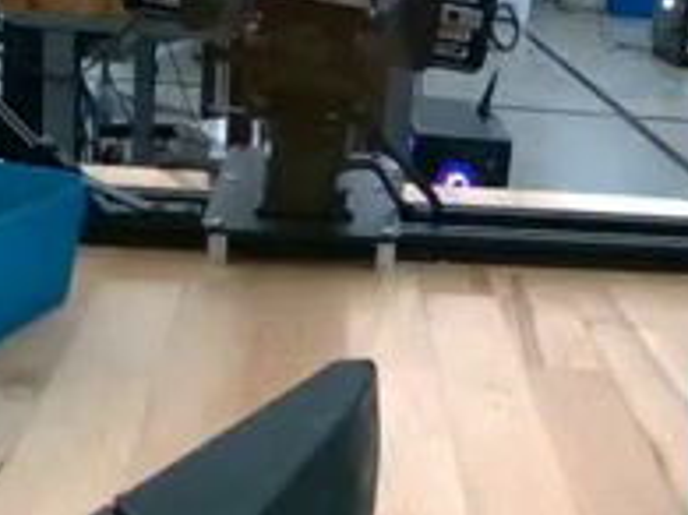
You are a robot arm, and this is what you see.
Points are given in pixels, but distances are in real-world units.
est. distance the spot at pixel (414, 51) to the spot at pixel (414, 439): 7.7 inches
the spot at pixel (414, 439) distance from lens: 21.1 inches
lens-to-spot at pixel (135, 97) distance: 130.0 inches
